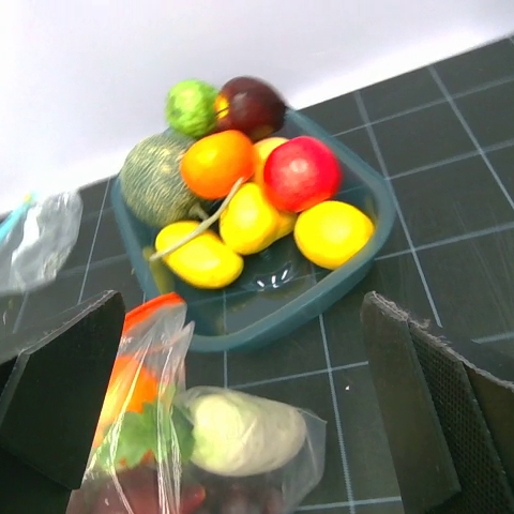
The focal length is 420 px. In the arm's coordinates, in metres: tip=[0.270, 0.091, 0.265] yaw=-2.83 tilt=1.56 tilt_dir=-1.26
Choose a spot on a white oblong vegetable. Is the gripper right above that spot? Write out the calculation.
White oblong vegetable: pixel (247, 434)
Where the gripper would land: (373, 465)
Error right in the image: about -0.060 m
Error up in the image: about 0.002 m
Image right, in the arm's axes = (cos(yaw), sin(yaw)) = (cos(-2.83), sin(-2.83)) = (-0.952, -0.307)
Image up, in the arm's axes = (-sin(yaw), cos(yaw)) = (0.307, -0.952)
Move = error right * image right + error up * image up = -0.060 * (-0.952, -0.307) + 0.002 * (0.307, -0.952) = (0.058, 0.017) m
Goal = tip + move = (0.270, 0.091) + (0.058, 0.017) = (0.328, 0.108) m
Distance to move = sqrt(0.058^2 + 0.017^2) = 0.060 m
Lined up (within 0.02 m)? 0.060 >= 0.02, so no
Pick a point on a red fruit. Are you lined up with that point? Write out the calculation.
Red fruit: pixel (302, 171)
Where the gripper would land: (373, 465)
Error right in the image: about -0.003 m
Error up in the image: about 0.238 m
Image right, in the arm's axes = (cos(yaw), sin(yaw)) = (cos(-2.83), sin(-2.83)) = (-0.952, -0.307)
Image up, in the arm's axes = (-sin(yaw), cos(yaw)) = (0.307, -0.952)
Move = error right * image right + error up * image up = -0.003 * (-0.952, -0.307) + 0.238 * (0.307, -0.952) = (0.076, -0.226) m
Goal = tip + move = (0.270, 0.091) + (0.076, -0.226) = (0.346, -0.135) m
Distance to move = sqrt(0.076^2 + (-0.226)^2) = 0.238 m
Lined up (within 0.02 m)? 0.238 >= 0.02, so no
